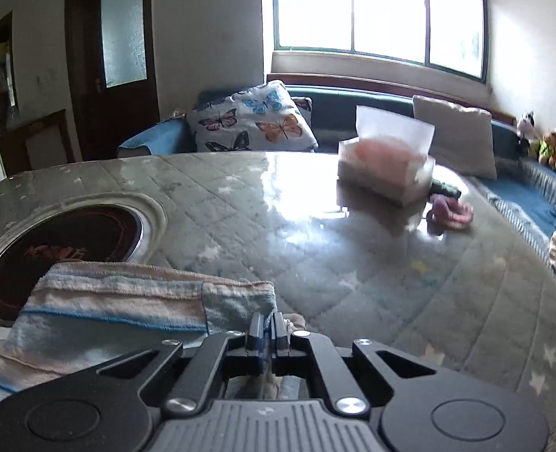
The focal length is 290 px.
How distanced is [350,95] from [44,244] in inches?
68.34

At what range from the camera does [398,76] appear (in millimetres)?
2100

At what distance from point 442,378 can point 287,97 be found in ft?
5.462

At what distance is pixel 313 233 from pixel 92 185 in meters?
0.396

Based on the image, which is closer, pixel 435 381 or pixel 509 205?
pixel 435 381

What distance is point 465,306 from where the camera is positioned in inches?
7.89

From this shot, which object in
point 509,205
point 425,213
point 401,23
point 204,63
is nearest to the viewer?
point 425,213

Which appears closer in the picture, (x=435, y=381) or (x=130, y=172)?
(x=435, y=381)

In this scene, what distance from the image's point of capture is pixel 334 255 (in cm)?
26.2

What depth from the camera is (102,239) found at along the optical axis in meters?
0.292

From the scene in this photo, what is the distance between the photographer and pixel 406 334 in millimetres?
181

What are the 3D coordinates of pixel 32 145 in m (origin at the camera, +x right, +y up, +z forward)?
(-2.339, 0.855, 1.978)

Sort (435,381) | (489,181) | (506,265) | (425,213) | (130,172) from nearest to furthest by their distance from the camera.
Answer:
(435,381)
(506,265)
(425,213)
(130,172)
(489,181)

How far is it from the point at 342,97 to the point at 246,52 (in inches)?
27.39

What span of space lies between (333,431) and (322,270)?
20.1 cm

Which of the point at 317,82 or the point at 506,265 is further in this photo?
the point at 317,82

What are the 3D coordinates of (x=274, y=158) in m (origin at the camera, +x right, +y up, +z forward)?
(-0.006, 0.120, 0.503)

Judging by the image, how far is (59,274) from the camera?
0.564 ft

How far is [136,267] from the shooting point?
185 millimetres

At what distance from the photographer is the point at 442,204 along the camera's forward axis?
0.319 metres

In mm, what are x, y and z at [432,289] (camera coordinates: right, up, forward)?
(134, -52, 220)

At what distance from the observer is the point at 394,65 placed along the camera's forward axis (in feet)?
6.754

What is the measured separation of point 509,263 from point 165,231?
1.277 ft
